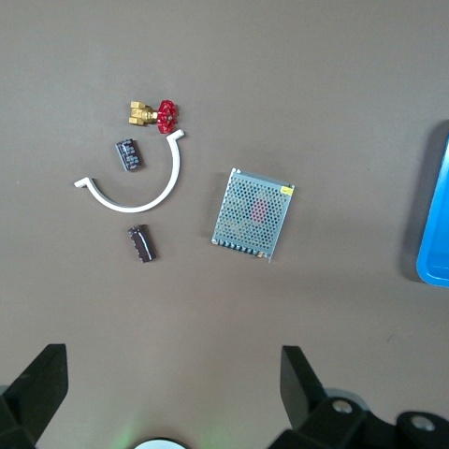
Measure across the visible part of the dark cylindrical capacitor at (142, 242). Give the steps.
True span: about 6.3 cm
Edge pixels: (136, 225), (150, 260)
Span in the image = sqrt((150 - 136)^2 + (260 - 225)^2) = 38 px
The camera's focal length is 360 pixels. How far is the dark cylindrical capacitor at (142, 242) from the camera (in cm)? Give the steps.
Distance = focal length * true span / span in the image = 360 * 6.3 / 38 = 59.7 cm
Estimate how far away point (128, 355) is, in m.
0.671
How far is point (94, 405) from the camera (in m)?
0.695
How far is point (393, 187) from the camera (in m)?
0.584
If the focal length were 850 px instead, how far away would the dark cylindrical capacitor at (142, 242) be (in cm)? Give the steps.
Distance = focal length * true span / span in the image = 850 * 6.3 / 38 = 140.9 cm
